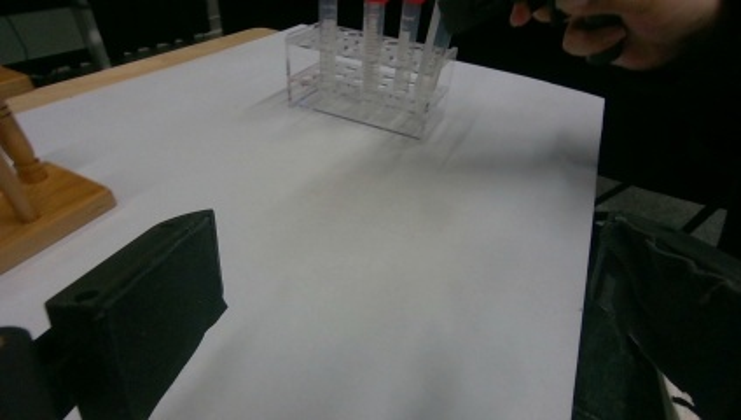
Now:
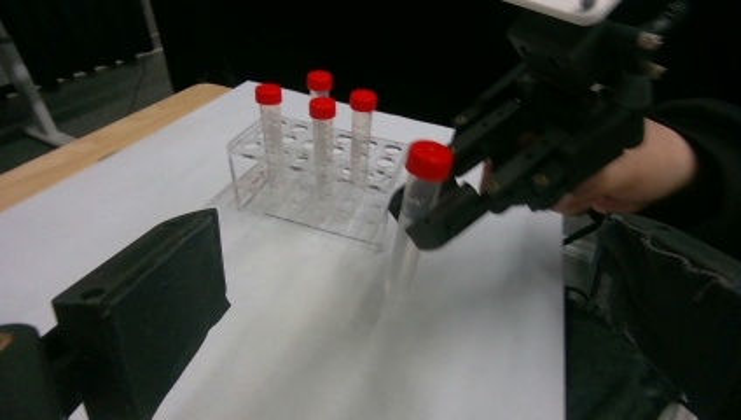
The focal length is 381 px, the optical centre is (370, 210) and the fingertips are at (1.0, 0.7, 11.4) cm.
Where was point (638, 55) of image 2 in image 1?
out of view
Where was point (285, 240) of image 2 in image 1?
[330, 132]
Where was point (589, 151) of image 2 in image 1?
out of view
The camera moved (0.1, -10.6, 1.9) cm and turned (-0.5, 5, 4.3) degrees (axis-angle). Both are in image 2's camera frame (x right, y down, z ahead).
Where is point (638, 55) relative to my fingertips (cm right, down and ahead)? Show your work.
Same point in image 1: out of view, so can't triangulate
Estimated depth ≈ 14.6 cm
Right of the camera = (x − centre x) × depth / focal length = (638 − 370) × 14.6 / 381 = 10.3 cm
Down from the camera = (y − centre y) × depth / focal length = (55 − 210) × 14.6 / 381 = -5.9 cm
Offset = (right, down, depth) − fingertips = (10.3, -5.9, 14.6) − (1.0, 0.7, 11.4) = (9.3, -6.6, 3.2) cm
If I closed now, would that point be between the fingertips? no
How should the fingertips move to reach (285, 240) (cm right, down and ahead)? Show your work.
Same point in image 1: (330, 132)
Lens distortion: small
With the camera's turn undone = (330, 132) rotated by (0.5, -5, -4.3) degrees = (290, 132)
Disparity in y = 132 − 240 = -108 px
Pixels from centre = 132 − 210 = -78 px
Depth = (focal length × move down − pixels from centre × move ahead) / disparity = (381 × (-10.6) − (-78) × 1.9) / (-108) = (-4038.6 − (-148.2)) / (-108) = -3890.4 / (-108) = 36.0 cm
Right of the camera = (x − centre x) × depth / focal length = (285 − 370) × 36.0 / 381 = -8.0 cm
Down from the camera = (y − centre y) × depth / focal length = (240 − 210) × 36.0 / 381 = 2.8 cm
Offset = (right, down, depth) − fingertips = (-8.0, 2.8, 36.0) − (1.0, 0.7, 11.4) = (-9.0, 2.1, 24.6) cm
If I closed now, would that point be between the fingertips? no
